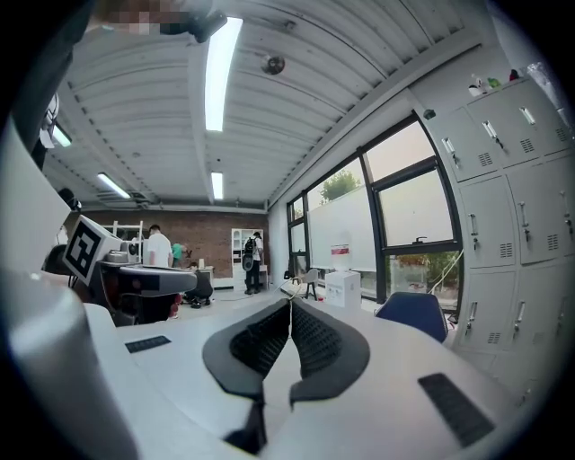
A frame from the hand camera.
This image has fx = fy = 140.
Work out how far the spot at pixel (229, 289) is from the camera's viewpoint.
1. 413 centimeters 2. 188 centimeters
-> 1. 413 centimeters
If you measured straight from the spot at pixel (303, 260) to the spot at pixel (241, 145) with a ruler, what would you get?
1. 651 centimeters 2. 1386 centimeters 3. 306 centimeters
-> 3. 306 centimeters
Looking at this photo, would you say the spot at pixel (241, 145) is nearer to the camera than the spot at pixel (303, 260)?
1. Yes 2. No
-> 1. Yes
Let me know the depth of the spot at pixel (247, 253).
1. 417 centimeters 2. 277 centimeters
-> 1. 417 centimeters
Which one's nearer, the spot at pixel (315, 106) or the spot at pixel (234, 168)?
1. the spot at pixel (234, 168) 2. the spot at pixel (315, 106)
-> 2. the spot at pixel (315, 106)
